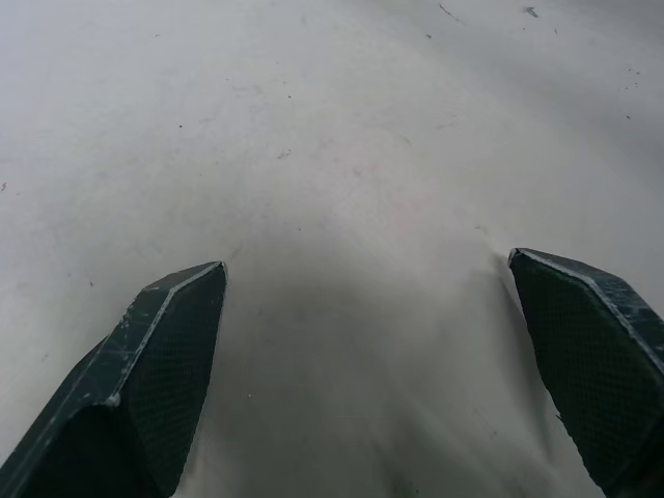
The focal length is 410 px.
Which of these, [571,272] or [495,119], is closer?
[571,272]

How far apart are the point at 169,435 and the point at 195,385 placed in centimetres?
1.0

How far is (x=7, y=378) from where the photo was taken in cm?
9.0

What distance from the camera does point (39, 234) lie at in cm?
11.0

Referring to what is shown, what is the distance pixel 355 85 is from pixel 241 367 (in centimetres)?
10.3

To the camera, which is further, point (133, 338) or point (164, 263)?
point (164, 263)

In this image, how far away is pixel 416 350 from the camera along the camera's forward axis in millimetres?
96

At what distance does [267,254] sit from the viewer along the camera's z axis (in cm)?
10.9

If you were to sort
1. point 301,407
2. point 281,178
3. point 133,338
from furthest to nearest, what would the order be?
point 281,178, point 301,407, point 133,338

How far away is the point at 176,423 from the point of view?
0.231 feet

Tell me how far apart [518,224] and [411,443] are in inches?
2.62

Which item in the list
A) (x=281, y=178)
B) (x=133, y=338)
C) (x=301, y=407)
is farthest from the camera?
(x=281, y=178)

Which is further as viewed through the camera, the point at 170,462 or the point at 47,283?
the point at 47,283

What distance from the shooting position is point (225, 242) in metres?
0.111

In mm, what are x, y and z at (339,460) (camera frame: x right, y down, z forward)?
(2, 43, 84)

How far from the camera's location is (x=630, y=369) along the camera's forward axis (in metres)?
0.061

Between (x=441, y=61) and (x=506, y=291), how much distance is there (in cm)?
9.5

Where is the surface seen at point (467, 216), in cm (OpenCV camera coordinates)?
(3.8, -1.0, 11.6)

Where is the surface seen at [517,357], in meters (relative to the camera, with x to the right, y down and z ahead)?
(0.043, 0.025, 0.095)

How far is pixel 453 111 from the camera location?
0.455 ft

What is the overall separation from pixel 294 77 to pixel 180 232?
72 millimetres

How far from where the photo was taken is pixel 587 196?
0.119 m

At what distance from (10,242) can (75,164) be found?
2.9cm
